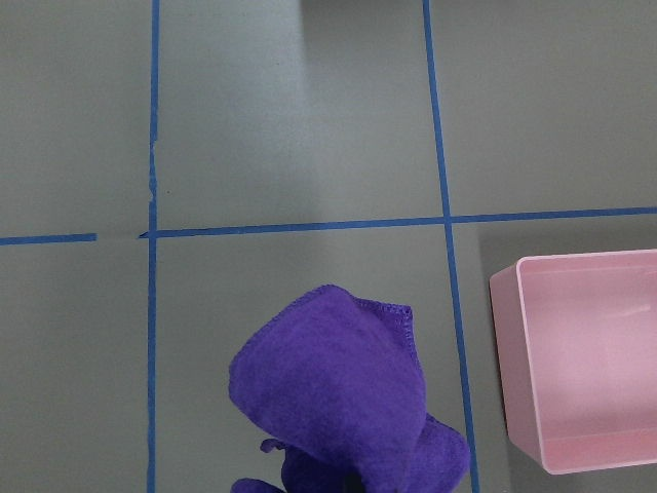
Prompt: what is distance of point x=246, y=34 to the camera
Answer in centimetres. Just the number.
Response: 69.8

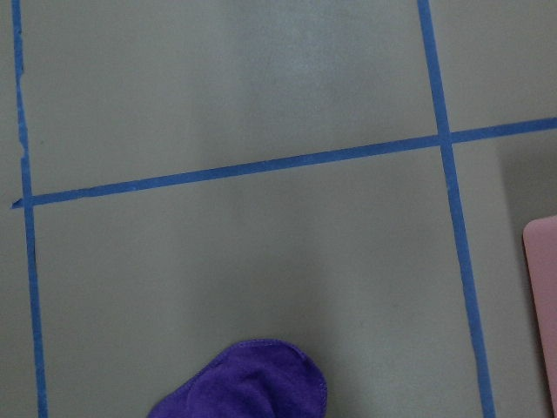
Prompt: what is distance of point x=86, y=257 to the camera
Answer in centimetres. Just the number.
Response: 39.1

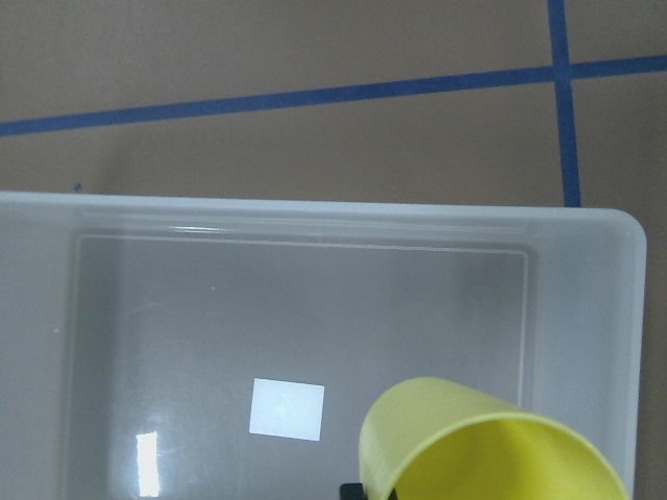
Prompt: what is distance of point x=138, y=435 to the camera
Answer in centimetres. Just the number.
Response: 31.4

